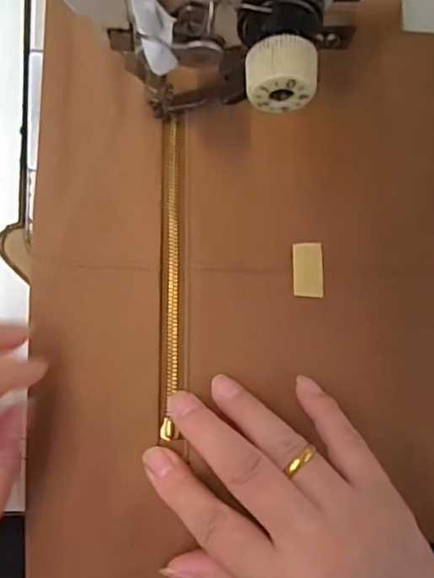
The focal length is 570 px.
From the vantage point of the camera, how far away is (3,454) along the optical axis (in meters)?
0.221

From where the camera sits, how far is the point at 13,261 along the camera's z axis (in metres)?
0.280

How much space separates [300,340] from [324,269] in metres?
0.037

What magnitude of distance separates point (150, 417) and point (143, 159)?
13.0 centimetres

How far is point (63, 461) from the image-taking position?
9.91 inches

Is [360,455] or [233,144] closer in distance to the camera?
[360,455]

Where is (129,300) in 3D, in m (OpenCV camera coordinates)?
(-0.043, 0.006, 0.273)

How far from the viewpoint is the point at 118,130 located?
0.298m

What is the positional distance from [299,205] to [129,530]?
180 mm

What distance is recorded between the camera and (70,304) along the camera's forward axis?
0.266 meters

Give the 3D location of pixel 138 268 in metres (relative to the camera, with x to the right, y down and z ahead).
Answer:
(-0.039, -0.009, 0.279)

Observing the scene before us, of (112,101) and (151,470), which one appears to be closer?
(151,470)

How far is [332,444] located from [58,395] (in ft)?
0.414

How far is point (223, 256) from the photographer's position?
11.16 inches

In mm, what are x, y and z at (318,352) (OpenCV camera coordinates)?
(49, 31, 274)

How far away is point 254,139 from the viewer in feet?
0.987

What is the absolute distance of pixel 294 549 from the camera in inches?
8.06

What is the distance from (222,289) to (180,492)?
0.323 ft

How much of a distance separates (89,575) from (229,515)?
81 millimetres

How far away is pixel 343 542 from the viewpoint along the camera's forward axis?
0.206 meters

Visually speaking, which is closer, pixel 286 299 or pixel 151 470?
pixel 151 470
